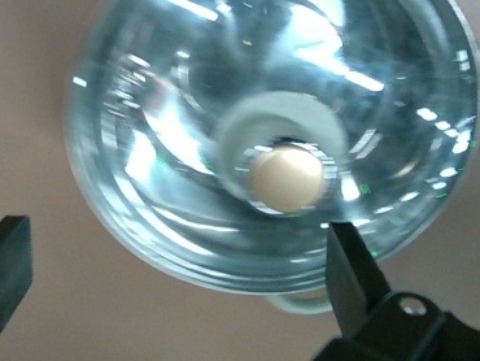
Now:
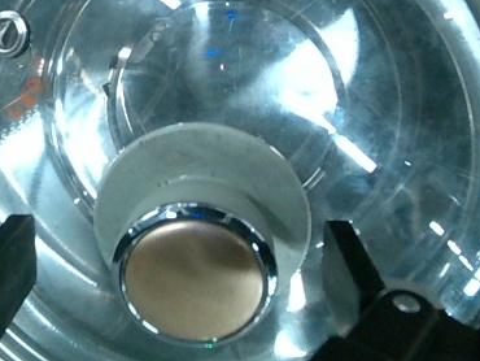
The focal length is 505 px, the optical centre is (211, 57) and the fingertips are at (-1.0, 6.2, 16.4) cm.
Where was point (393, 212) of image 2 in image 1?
[396, 114]
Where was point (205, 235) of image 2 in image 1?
[286, 155]
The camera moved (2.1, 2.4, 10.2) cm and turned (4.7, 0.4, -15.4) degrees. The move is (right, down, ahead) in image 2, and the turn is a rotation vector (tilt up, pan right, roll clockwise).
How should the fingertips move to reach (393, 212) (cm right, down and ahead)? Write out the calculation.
Same point in image 1: (396, 114)
Lens distortion: small
With the camera's turn undone = (396, 114) rotated by (-4.7, -0.4, 15.4) degrees = (367, 203)
Disparity in x = 367 - 393 = -26 px
Pixels from centre = 367 - 211 = 156 px
Depth = (focal length * move right - pixels from centre * move ahead) / disparity = (505 * 2.1 - 156 * 10.2) / (-26) = (1060.5 - 1591.2) / (-26) = -530.7 / (-26) = 20.4 cm
Right of the camera = (x - centre x) * depth / focal length = (393 - 211) * 20.4 / 505 = 7.4 cm
Down from the camera = (y - centre y) * depth / focal length = (212 - 57) * 20.4 / 505 = 6.3 cm
Offset = (right, down, depth) - fingertips = (7.4, 6.3, 20.4) - (-1.0, 6.2, 16.4) = (8.4, 0.1, 4.0) cm
Between the fingers? no
